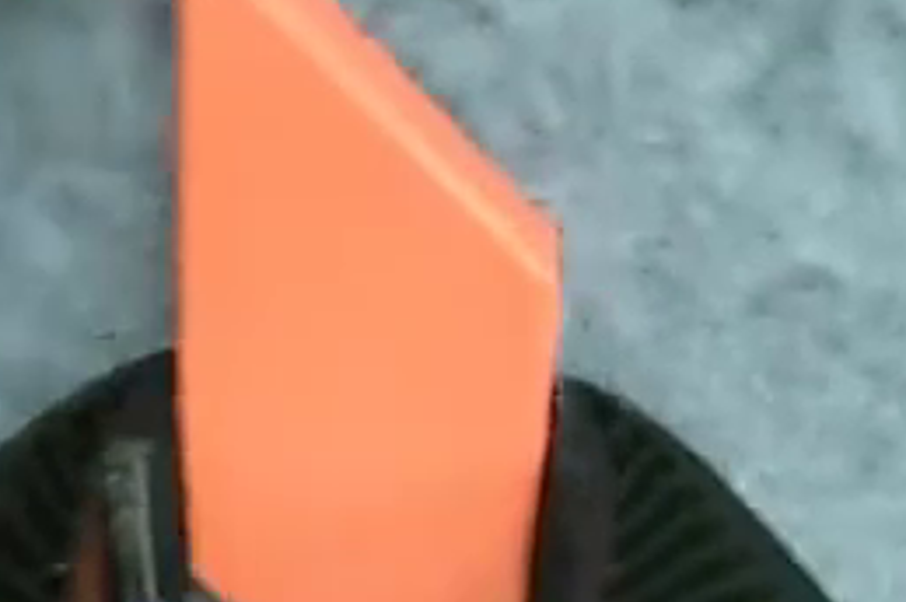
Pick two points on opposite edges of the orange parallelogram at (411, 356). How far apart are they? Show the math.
True span ≈ 2.6 cm
Endpoints: (176, 358), (557, 355)
Span in the image = √((557 − 176)² + (358 − 355)²) = 381 px
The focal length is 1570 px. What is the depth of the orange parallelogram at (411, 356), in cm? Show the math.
Depth = focal length × true span / span in the image = 1570 × 2.6 / 381 = 10.7 cm
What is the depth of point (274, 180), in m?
0.100
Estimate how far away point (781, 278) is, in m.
0.117
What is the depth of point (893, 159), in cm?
11.4
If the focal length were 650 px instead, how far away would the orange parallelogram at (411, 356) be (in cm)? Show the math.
Depth = focal length × true span / span in the image = 650 × 2.6 / 381 = 4.4 cm
